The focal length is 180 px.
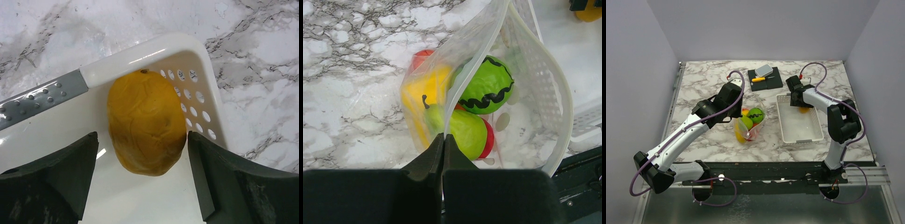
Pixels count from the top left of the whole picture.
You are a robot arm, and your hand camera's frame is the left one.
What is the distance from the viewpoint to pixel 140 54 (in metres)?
0.088

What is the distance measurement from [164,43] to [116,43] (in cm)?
8.7

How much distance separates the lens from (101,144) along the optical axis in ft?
0.586

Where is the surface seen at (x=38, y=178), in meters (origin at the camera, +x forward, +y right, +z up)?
(0.070, -0.044, -0.026)

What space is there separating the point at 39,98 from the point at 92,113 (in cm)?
8.9

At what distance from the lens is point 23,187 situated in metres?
0.062

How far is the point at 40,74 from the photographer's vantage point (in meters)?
0.152

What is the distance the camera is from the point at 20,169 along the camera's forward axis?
0.078 meters

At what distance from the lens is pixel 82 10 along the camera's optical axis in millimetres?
150

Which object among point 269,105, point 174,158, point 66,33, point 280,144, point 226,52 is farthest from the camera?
point 280,144

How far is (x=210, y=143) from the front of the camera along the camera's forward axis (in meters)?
0.115

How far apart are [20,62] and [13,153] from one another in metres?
0.078

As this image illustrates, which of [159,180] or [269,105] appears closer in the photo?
[159,180]

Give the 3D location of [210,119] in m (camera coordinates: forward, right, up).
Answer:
(0.121, 0.040, -0.004)

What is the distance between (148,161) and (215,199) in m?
0.048

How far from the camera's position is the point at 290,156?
0.887 ft

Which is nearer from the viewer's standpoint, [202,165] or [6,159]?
[202,165]
